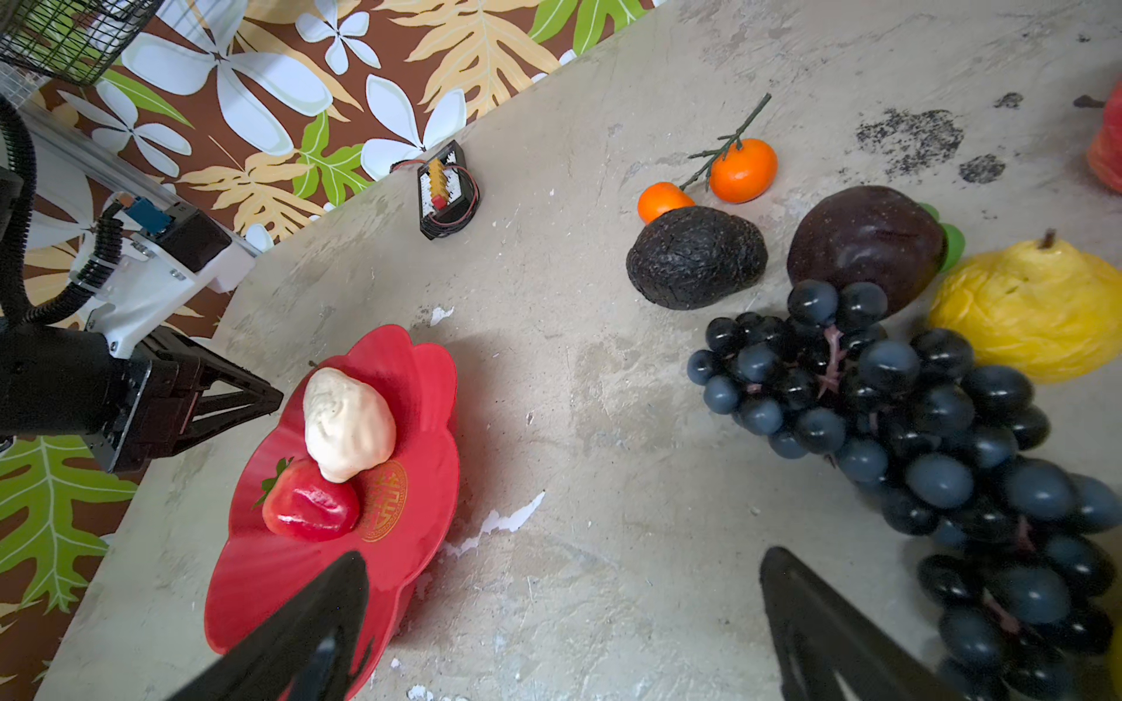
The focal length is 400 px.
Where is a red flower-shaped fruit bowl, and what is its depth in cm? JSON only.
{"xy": [418, 389], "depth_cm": 33.5}
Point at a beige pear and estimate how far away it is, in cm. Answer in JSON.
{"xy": [346, 422], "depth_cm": 29.4}
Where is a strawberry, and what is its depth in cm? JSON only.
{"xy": [310, 507], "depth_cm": 30.5}
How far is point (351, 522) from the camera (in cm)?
31.5
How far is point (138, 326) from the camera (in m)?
0.236
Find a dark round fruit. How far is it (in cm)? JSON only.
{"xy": [868, 240], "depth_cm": 17.3}
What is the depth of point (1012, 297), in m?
0.147
